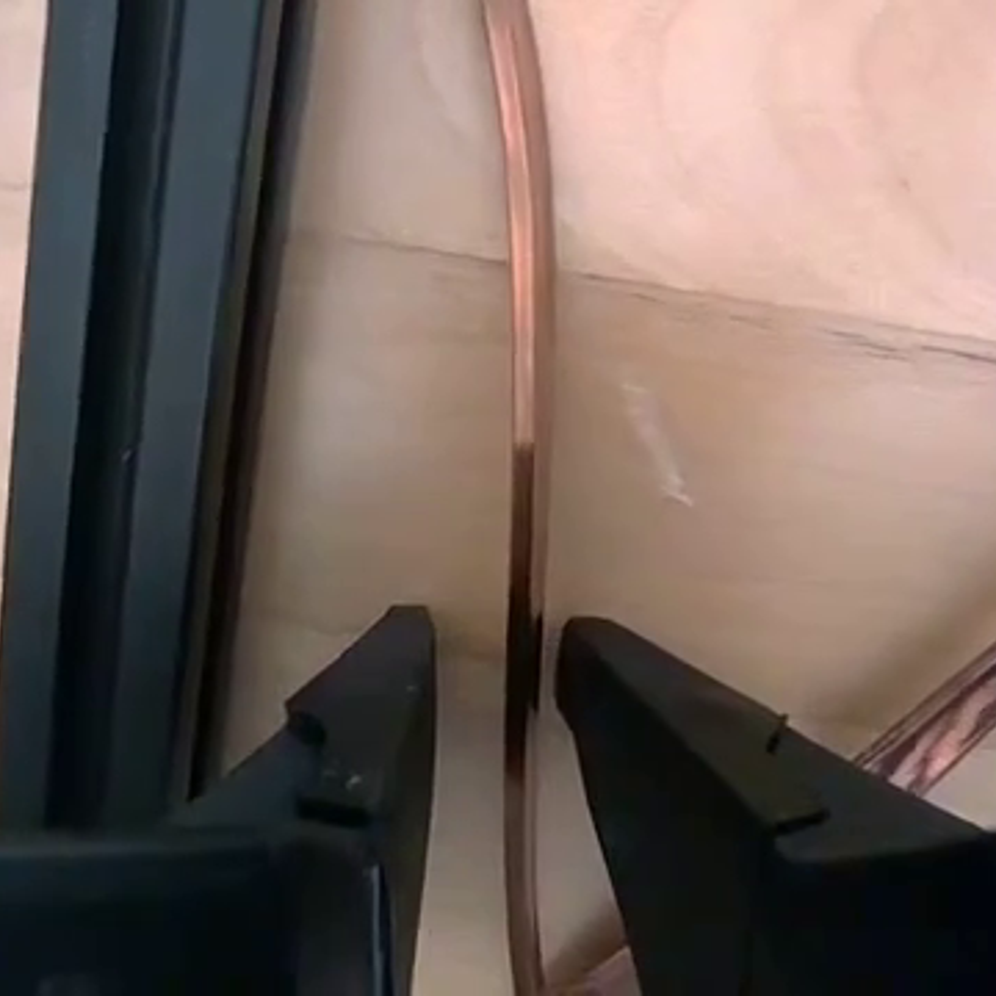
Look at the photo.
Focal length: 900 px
If a laser dot intended for the handle at <518, 690> fell on the black frame rail at <142, 416>, would the dot be off to the left or right of where it should be?
Left
If you number the objects in this photo along a horizontal line so that the handle at <518, 690> gets a larger number than the black frame rail at <142, 416>, do you start counting from the right or left?
Left
If paint floods the photo upward from the bottom, does the black frame rail at <142, 416> stay clear of it longer than the handle at <518, 690>?
Yes
